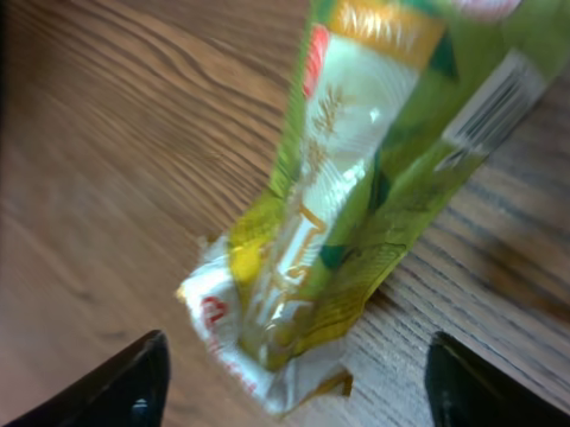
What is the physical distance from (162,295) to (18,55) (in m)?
0.190

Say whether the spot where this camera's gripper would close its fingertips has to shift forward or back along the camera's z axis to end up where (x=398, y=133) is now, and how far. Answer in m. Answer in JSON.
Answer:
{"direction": "back", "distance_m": 0.019}

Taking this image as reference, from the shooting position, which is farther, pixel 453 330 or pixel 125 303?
pixel 125 303

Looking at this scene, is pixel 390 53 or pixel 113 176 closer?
pixel 390 53

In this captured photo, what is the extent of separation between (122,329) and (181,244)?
78 mm

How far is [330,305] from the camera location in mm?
100

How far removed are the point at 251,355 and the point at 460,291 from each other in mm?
67

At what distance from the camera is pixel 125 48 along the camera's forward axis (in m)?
0.193

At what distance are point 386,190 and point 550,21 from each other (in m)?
0.045

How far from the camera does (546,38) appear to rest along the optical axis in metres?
0.074

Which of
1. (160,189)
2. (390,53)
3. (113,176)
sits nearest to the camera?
(390,53)

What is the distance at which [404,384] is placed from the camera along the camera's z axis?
133mm

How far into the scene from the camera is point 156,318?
0.678ft

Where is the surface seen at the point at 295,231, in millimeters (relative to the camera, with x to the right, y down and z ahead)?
(2, 4, 89)

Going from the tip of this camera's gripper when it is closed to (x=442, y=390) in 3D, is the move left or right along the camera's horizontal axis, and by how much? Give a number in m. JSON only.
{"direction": "right", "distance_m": 0.032}

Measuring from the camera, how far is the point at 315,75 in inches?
3.33

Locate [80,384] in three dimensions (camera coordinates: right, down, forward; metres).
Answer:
(-0.036, 0.030, 0.068)

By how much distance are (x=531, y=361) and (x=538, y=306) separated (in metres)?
0.017

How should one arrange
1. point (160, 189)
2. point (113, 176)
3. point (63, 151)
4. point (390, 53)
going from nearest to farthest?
1. point (390, 53)
2. point (160, 189)
3. point (113, 176)
4. point (63, 151)

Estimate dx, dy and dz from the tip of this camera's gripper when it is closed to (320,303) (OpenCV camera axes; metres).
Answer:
(0.006, -0.012, 0.001)

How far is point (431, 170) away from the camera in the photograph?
3.25 inches

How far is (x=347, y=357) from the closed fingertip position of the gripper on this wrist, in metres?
0.057

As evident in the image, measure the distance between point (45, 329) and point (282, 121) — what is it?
25.0 cm

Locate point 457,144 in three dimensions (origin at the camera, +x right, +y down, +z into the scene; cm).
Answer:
(3.7, -1.5, 8.0)

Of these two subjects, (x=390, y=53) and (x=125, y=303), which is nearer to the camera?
(x=390, y=53)

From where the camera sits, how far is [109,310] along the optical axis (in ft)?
0.757

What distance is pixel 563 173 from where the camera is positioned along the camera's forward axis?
10.0 cm
